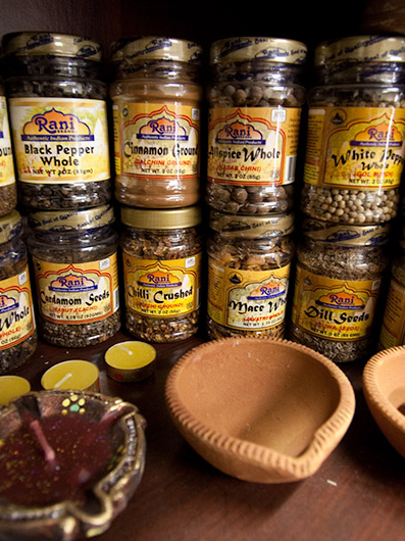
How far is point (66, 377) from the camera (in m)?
0.328
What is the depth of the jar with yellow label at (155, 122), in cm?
33.7
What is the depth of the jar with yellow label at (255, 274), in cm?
35.7
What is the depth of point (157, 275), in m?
0.369
